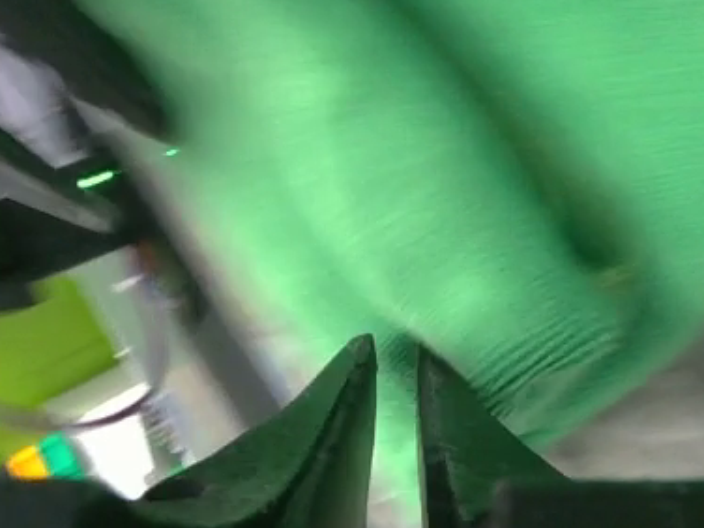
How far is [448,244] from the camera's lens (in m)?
0.132

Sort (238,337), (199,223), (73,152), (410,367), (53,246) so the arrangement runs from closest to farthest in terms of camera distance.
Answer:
1. (410,367)
2. (199,223)
3. (238,337)
4. (53,246)
5. (73,152)

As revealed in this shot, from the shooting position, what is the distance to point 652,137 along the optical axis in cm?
11.1

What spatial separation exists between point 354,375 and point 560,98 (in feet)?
0.192

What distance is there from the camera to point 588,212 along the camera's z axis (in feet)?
0.421

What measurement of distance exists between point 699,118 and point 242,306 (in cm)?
30.7

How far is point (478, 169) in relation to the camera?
0.434 ft

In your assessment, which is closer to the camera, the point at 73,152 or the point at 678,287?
the point at 678,287

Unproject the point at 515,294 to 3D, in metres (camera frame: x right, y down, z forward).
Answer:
(0.029, 0.005, 0.127)

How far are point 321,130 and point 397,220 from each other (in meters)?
0.024

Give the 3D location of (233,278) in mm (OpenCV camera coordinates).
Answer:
(-59, 7, 379)

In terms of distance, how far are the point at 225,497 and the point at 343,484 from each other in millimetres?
31

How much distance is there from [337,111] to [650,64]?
0.059m

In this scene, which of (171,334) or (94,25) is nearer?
(94,25)

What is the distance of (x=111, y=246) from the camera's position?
48.5cm

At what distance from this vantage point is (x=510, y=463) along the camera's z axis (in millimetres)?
83

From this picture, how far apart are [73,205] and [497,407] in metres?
0.110

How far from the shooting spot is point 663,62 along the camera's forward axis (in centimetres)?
10.4

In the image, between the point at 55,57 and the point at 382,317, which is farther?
the point at 55,57

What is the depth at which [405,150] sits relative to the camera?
0.136 metres

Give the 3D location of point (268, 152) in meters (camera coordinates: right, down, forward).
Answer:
(-0.017, -0.023, 0.157)

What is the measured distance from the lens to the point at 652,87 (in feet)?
0.352

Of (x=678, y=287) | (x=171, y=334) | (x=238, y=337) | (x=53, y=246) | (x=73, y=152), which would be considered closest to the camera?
(x=678, y=287)
